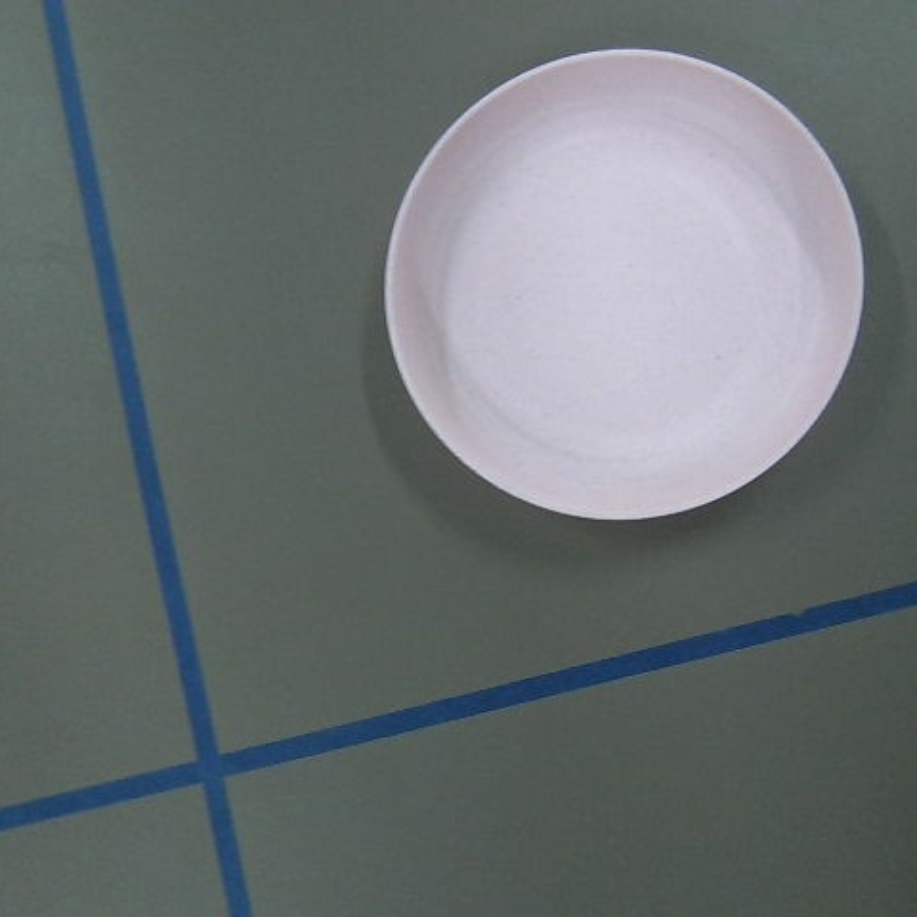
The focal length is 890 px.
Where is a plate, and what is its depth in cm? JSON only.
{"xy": [627, 249], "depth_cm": 40.5}
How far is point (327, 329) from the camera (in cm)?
41.8
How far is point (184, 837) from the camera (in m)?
0.406
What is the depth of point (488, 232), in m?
0.401
